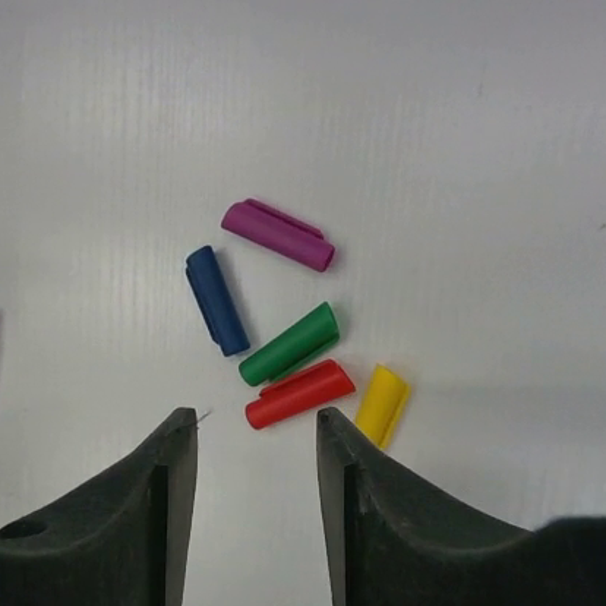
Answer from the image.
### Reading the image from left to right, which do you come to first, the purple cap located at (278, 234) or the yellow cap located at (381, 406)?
the purple cap

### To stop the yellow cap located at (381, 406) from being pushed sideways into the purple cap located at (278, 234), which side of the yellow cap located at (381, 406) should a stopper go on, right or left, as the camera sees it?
left

